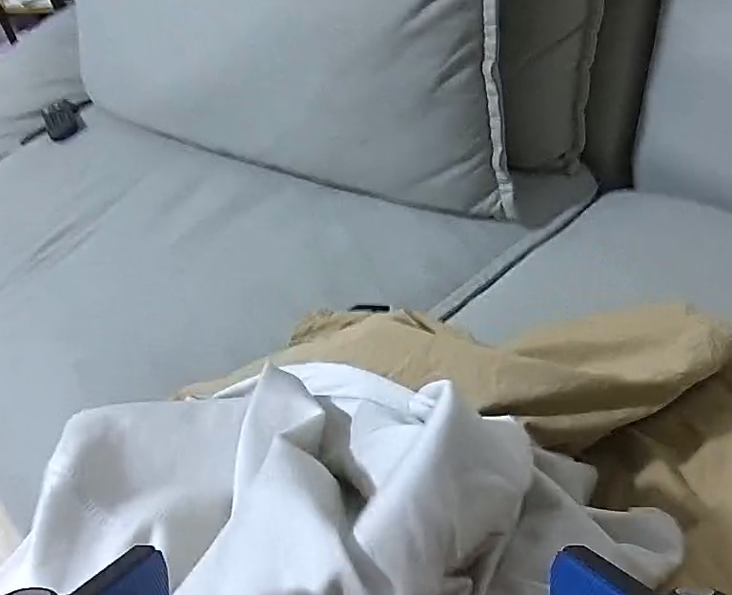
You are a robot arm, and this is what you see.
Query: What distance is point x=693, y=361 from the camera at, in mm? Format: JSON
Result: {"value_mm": 378}
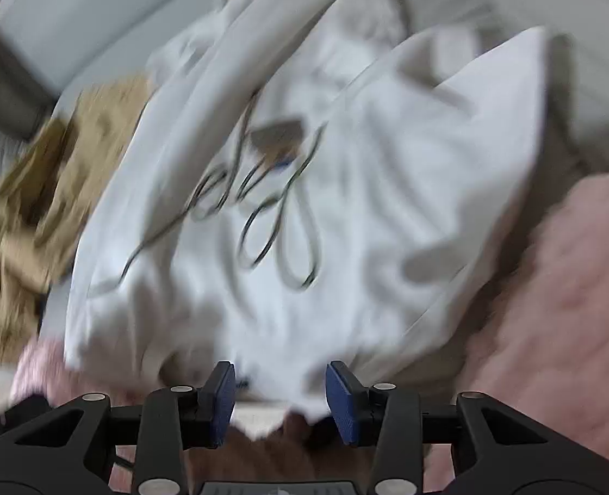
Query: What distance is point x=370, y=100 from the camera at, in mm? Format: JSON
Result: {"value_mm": 303}
